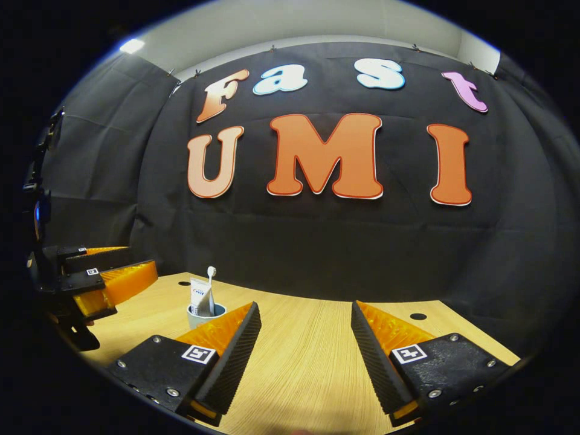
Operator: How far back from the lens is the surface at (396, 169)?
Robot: 53.9 cm.
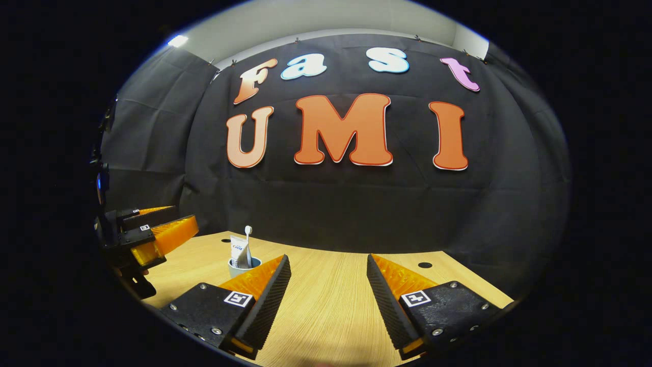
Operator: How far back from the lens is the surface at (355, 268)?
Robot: 49.8 cm.
